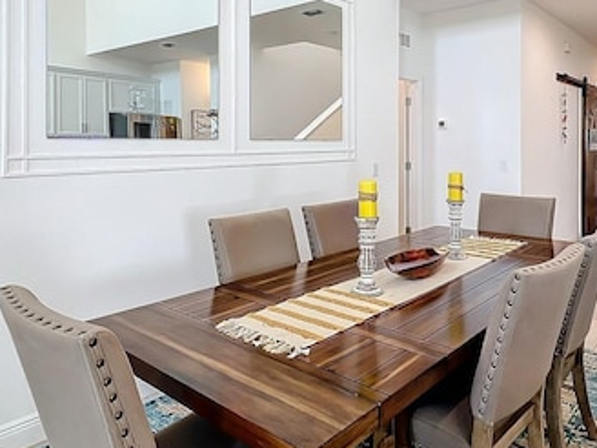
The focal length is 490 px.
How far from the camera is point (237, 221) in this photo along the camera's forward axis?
2393mm

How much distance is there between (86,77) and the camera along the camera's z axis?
2436 millimetres

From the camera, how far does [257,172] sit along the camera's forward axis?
10.8 feet

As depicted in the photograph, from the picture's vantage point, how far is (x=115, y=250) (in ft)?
8.75

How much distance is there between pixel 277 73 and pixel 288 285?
1.77 m

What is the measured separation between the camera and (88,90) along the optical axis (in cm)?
245

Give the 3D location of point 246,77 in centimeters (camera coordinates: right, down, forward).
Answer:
(-33, -98, 314)

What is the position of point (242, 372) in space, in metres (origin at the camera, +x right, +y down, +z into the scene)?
(-0.14, 0.38, 1.42)

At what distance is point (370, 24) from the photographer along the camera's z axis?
3.92m

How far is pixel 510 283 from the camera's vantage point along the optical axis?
4.37 feet

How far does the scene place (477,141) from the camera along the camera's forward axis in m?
5.09

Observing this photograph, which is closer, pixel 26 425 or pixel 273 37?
pixel 26 425

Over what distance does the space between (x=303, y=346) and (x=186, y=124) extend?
5.80 ft

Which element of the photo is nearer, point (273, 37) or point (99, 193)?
point (99, 193)

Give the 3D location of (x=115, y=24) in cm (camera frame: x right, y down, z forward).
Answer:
(-95, -106, 252)

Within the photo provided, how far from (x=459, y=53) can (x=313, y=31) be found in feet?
7.65

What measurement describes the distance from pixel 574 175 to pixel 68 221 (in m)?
6.06

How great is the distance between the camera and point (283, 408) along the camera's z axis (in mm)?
1238

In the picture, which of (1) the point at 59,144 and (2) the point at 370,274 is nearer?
(2) the point at 370,274

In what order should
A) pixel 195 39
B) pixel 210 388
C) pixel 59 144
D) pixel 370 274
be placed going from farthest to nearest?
1. pixel 195 39
2. pixel 59 144
3. pixel 370 274
4. pixel 210 388

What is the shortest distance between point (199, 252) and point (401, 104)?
3.20 m

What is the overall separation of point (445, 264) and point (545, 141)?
12.4ft

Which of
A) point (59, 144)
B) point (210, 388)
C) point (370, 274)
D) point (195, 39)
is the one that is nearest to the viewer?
point (210, 388)
